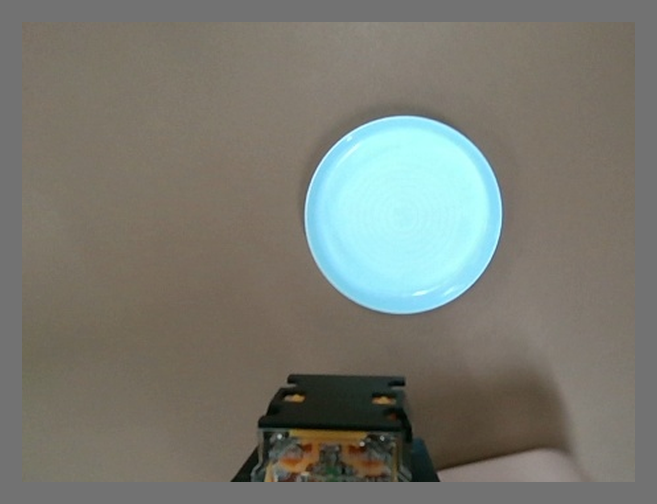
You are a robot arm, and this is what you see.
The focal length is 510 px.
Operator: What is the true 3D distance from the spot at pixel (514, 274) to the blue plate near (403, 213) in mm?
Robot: 128mm
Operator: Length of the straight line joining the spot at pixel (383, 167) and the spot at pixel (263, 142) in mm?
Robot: 116mm
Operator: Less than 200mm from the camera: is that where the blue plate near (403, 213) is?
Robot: no
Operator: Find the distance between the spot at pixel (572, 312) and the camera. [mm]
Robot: 502mm
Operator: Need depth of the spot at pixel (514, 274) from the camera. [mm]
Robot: 500mm
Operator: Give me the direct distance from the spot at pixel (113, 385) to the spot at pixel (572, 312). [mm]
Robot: 493mm
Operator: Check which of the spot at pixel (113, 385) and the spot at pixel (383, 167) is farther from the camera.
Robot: the spot at pixel (113, 385)
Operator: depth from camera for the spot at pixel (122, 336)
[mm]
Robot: 552mm
